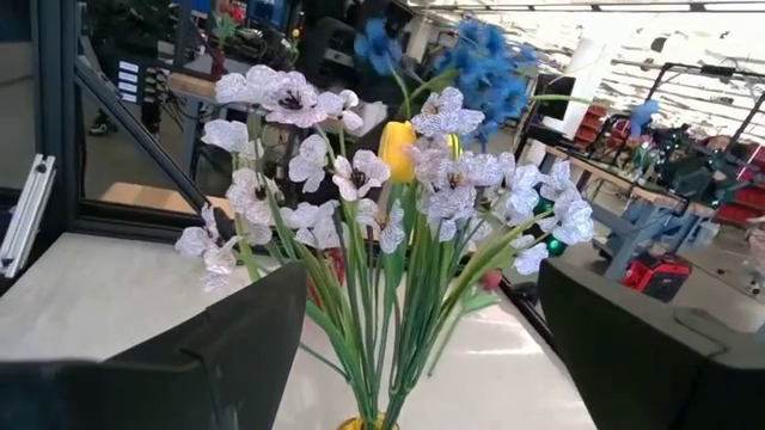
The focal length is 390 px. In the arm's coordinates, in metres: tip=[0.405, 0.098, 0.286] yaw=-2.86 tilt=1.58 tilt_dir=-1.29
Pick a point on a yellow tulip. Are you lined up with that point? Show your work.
Yellow tulip: at (398, 148)
Going straight down, the gripper lands: below the picture
Gap right in the picture ≈ 0.000 m
Gap up in the picture ≈ 0.162 m
Picture right, in the arm's axes = (cos(yaw), sin(yaw)) = (cos(-2.86), sin(-2.86)) = (-0.961, -0.278)
Picture up, in the arm's axes = (-sin(yaw), cos(yaw)) = (0.278, -0.961)
Move = gap right × picture right + gap up × picture up = 0.000 × (-0.961, -0.278) + 0.162 × (0.278, -0.961) = (0.045, -0.156) m
New position = tip + move = (0.405, 0.098) + (0.045, -0.156) = (0.450, -0.058) m
Distance to move = √(0.045² + (-0.156)²) = 0.162 m
Lined up (within 0.02 m)? 0.162 ≥ 0.02, so no
